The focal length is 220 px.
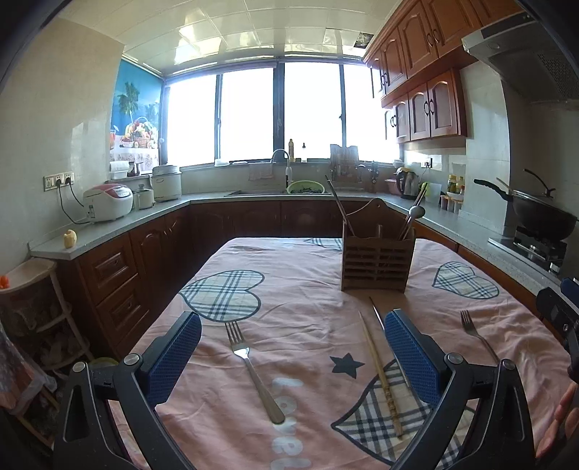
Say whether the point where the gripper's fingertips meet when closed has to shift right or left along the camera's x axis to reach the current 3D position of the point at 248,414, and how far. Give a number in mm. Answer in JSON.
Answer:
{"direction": "left", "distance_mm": 49}

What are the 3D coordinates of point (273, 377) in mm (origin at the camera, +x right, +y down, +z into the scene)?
(-25, 171, 260)

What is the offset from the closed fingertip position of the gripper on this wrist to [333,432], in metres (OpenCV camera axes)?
(0.046, 0.168, 0.050)

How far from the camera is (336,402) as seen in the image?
0.724 feet

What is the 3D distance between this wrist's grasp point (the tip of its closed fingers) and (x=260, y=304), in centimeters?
30.8

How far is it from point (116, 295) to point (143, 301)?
0.781ft

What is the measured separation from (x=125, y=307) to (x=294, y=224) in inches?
50.70

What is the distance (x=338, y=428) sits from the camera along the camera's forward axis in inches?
7.26

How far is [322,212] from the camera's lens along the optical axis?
1.666 m

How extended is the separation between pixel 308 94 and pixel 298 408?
2365 millimetres

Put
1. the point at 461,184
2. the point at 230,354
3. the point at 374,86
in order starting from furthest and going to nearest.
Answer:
the point at 374,86
the point at 461,184
the point at 230,354

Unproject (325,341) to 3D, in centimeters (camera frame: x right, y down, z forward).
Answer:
(5.4, 14.7, 32.7)

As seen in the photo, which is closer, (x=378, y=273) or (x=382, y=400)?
(x=382, y=400)

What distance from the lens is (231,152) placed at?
6.860 ft

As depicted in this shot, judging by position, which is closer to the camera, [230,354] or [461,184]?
[230,354]

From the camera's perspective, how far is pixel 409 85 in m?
1.209

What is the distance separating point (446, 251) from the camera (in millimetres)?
666

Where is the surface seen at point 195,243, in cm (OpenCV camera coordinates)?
(-80.2, -3.2, 175.4)

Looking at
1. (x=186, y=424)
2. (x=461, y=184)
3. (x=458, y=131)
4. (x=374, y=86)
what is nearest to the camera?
(x=186, y=424)

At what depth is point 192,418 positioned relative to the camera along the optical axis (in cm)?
18.5

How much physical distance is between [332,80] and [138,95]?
75.78 inches

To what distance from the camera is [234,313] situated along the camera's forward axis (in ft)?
1.281

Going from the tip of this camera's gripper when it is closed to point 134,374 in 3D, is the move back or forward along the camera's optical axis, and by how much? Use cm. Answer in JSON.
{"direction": "back", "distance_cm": 7.7}

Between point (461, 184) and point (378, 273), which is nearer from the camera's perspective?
point (378, 273)

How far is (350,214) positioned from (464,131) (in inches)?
43.55

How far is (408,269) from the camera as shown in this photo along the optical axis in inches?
17.26

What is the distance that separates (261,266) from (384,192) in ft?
6.123
